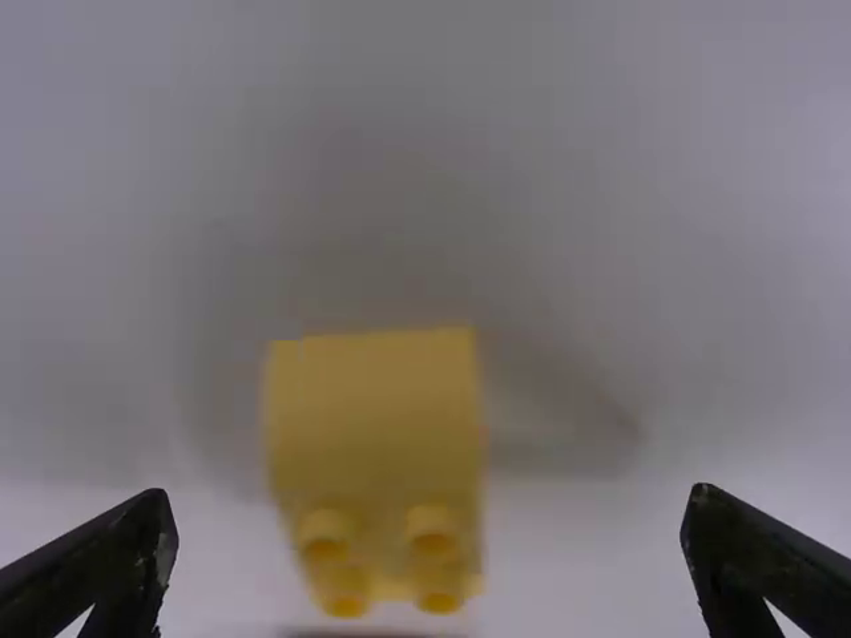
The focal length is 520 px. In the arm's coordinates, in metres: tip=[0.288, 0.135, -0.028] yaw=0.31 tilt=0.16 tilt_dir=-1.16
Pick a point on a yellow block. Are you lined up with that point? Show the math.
Yellow block: pixel (376, 441)
Where the gripper would land: (430, 516)
Error right in the picture ≈ -0.008 m
Error up in the picture ≈ 0.025 m
Picture right, in the arm's axes = (cos(yaw), sin(yaw)) = (cos(0.31), sin(0.31)) = (0.952, 0.305)
Picture up, in the arm's axes = (-sin(yaw), cos(yaw)) = (-0.305, 0.952)
Move = error right * picture right + error up * picture up = -0.008 * (0.952, 0.305) + 0.025 * (-0.305, 0.952) = (-0.015, 0.021) m
Target = tip + move = (0.288, 0.135) + (-0.015, 0.021) = (0.273, 0.156) m
Distance to move = sqrt((-0.015)^2 + 0.021^2) = 0.026 m
Lined up (within 0.02 m)? 0.026 >= 0.02, so no
